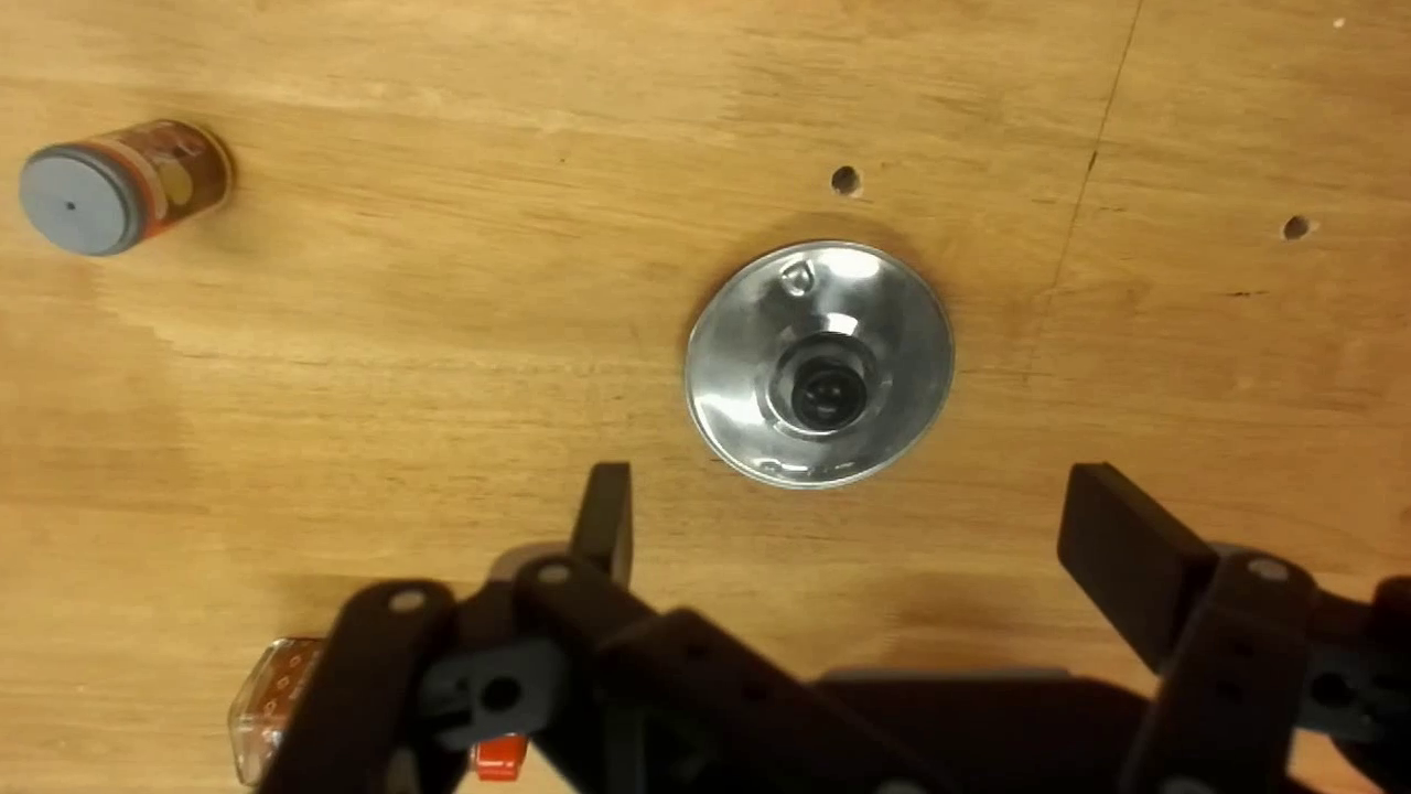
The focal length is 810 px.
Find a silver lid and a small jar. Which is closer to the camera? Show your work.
Silver lid: at (761, 319), depth ≈ 27.1 cm
Small jar: at (167, 183), depth ≈ 21.7 cm
Comparison: 21.7 < 27.1
Closer to the camera: small jar
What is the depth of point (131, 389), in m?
0.28
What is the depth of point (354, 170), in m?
0.25
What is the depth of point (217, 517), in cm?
30.8
